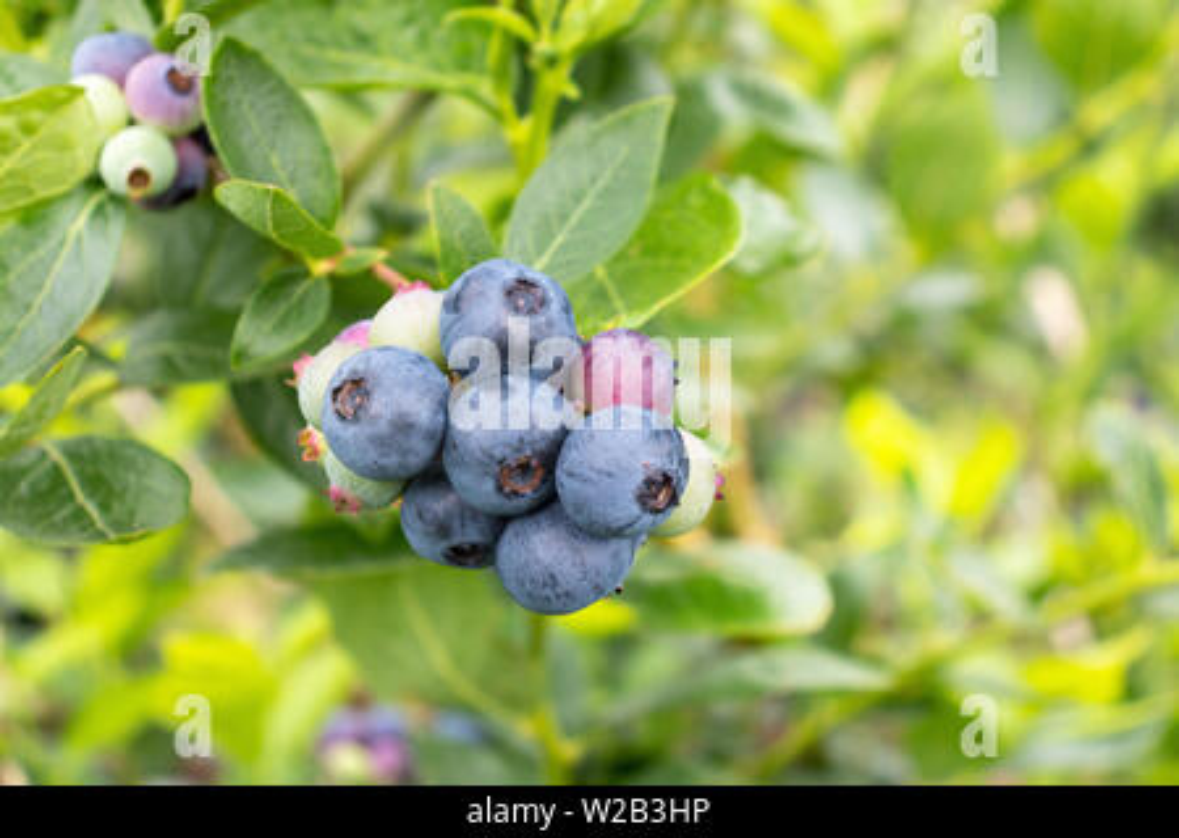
- Please work out how wide the ripe blue blueberry at (504, 443) is.
- About 0.015 m
- Distance between the unripe pale green berry at (692, 488) and the blueberry cluster at (506, 433) please
- About 0.027 m
- Estimate the physical length of the blueberry cluster at (506, 433) from the picture.
- About 0.047 m
- Tell me how far into the scene the unripe pale green berry at (692, 488) sits, measured from the camera.
- About 0.183 m
